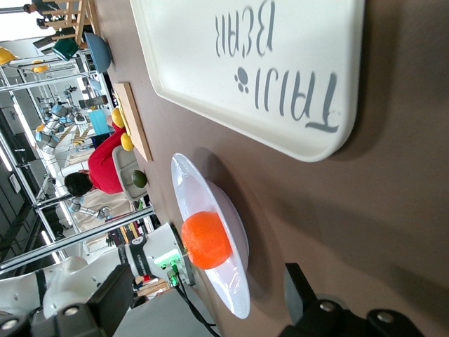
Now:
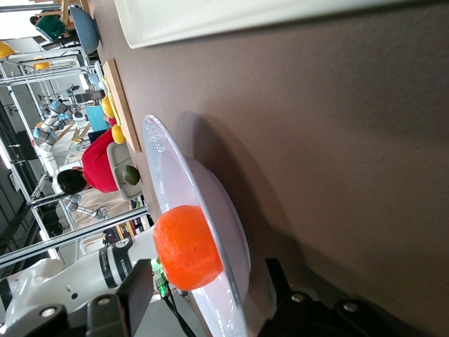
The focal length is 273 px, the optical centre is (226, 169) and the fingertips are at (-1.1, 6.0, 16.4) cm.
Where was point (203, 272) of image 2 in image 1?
[217, 256]
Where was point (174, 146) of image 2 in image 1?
[199, 174]
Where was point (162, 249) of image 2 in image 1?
[189, 242]
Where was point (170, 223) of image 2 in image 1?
[194, 224]
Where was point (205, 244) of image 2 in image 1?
[219, 238]
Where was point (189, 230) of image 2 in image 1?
[208, 228]
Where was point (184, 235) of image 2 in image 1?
[204, 232]
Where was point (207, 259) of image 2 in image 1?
[220, 247]
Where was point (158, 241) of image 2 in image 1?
[187, 236]
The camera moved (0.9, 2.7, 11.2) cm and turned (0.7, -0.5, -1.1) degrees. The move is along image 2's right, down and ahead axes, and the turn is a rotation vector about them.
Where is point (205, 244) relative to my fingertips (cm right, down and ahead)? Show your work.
Same point in image 1: (219, 238)
Lens distortion: small
Without the rotation = (219, 238) rotated by (-0.7, 0.5, 1.1) degrees = (220, 241)
Parallax in x = 220 − 205 = 15 px
Pixels from centre = 220 − 226 = -6 px
Depth = (focal length × move right − pixels from centre × move ahead) / parallax = (273 × 0.9 − (-6) × 11.2) / 15 = (245.7 − (-67.2)) / 15 = 312.9 / 15 = 20.9 cm
Right of the camera = (x − centre x) × depth / focal length = (205 − 226) × 20.9 / 273 = -1.6 cm
Down from the camera = (y − centre y) × depth / focal length = (244 − 169) × 20.9 / 273 = 5.7 cm
Offset = (right, down, depth) − fingertips = (-1.6, 5.7, 20.9) − (-1.1, 6.0, 16.4) = (-0.5, -0.3, 4.5) cm
Between the fingers? no
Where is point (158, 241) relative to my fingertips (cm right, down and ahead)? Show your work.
Same point in image 1: (187, 236)
Lens distortion: small
Without the rotation = (187, 236) rotated by (-0.7, 0.5, 1.1) degrees = (188, 239)
Parallax in x = 188 − 158 = 30 px
Pixels from centre = 188 − 226 = -38 px
Depth = (focal length × move right − pixels from centre × move ahead) / parallax = (273 × 0.9 − (-38) × 11.2) / 30 = (245.7 − (-425.6)) / 30 = 671.3 / 30 = 22.4 cm
Right of the camera = (x − centre x) × depth / focal length = (158 − 226) × 22.4 / 273 = -5.6 cm
Down from the camera = (y − centre y) × depth / focal length = (241 − 169) × 22.4 / 273 = 5.9 cm
Offset = (right, down, depth) − fingertips = (-5.6, 5.9, 22.4) − (-1.1, 6.0, 16.4) = (-4.5, -0.1, 6.0) cm
Between the fingers? no
